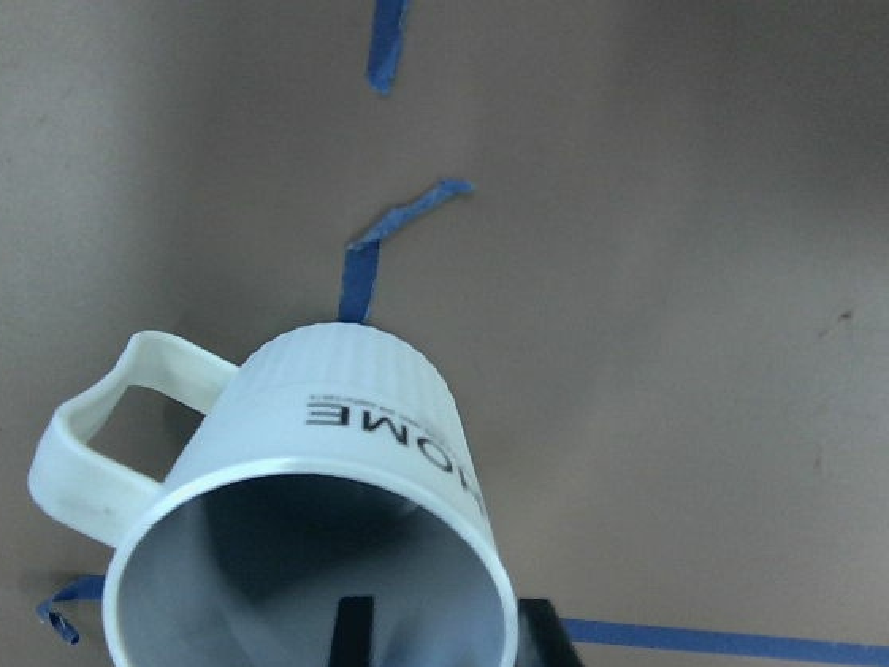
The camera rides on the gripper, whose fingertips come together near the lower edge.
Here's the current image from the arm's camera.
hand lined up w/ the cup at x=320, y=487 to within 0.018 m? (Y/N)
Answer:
N
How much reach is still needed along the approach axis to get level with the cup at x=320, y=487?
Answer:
About 0.108 m
